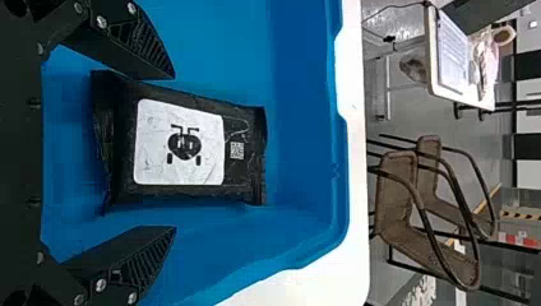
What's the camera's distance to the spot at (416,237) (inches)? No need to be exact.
52
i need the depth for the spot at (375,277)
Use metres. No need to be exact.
2.19
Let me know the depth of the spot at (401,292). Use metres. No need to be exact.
2.52
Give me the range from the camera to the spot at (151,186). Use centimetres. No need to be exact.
19
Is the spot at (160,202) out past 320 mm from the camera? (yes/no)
No.
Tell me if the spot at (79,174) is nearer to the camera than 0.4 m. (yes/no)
Yes.
